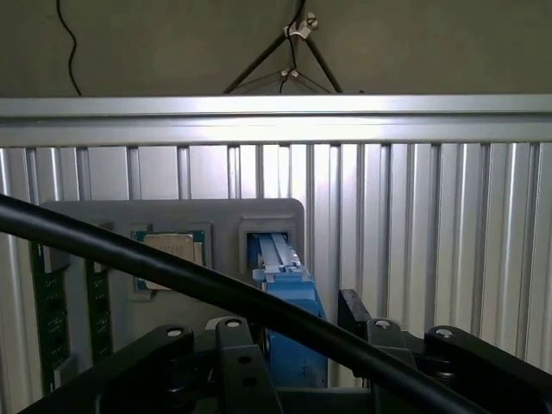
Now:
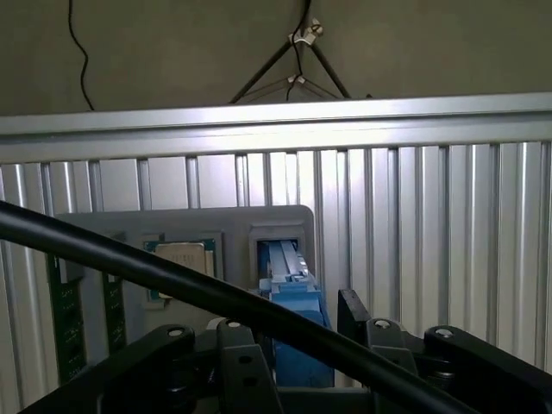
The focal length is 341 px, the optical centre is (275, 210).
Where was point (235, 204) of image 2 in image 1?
[226, 196]
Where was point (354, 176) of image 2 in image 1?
[346, 171]
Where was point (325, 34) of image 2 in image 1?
[320, 28]
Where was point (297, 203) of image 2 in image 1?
[289, 196]
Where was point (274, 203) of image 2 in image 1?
[266, 195]
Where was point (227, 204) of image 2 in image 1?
[218, 196]
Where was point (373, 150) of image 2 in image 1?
[366, 146]
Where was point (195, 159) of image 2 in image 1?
[187, 149]
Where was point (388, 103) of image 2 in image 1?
[382, 99]
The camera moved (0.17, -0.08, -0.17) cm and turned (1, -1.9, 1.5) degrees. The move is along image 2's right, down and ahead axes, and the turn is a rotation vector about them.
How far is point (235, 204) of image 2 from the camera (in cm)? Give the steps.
Match in image 1: (226, 196)
Lens distortion: small
Corrected for the turn = (226, 196) rotated by (-1, 1.9, -1.5) degrees = (237, 203)
Shift in x = 237 - 235 = 2 px, too small to triangulate
Depth ≈ 26.8 cm
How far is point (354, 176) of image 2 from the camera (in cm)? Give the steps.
Match in image 1: (346, 171)
Lens distortion: small
Corrected for the turn = (346, 171) rotated by (-1, 1.9, -1.5) degrees = (357, 175)
Shift in x = 357 - 354 = 3 px, too small to triangulate
Depth ≈ 26.8 cm
